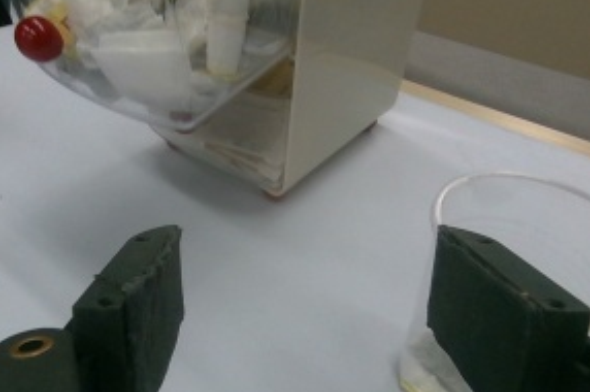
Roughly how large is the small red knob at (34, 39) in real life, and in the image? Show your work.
Physical size ≈ 1.7 cm
Edge pixels: (15, 39), (62, 39)
Apparent size = 62 - 15 = 47 px
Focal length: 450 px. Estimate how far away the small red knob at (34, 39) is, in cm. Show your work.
Distance from the camera = focal length × physical size / apparent size = 450 × 1.7 / 47 = 16.3 cm
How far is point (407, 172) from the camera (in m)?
0.330
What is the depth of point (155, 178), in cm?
31.0
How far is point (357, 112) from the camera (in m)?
0.305
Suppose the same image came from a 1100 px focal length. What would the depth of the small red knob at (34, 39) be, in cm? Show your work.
Distance from the camera = focal length × physical size / apparent size = 1100 × 1.7 / 47 = 39.8 cm
